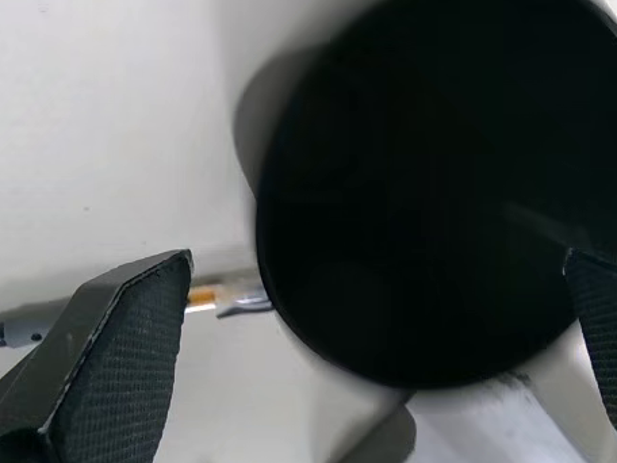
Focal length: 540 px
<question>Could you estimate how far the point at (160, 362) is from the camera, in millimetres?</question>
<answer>88 millimetres</answer>
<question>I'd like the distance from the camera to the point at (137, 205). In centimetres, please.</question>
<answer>19.4 centimetres</answer>
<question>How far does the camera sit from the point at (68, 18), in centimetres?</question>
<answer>17.3 centimetres</answer>
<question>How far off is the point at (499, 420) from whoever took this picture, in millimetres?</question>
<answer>249 millimetres</answer>
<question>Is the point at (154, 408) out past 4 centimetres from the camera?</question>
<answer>yes</answer>
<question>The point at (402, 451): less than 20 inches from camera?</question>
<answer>yes</answer>
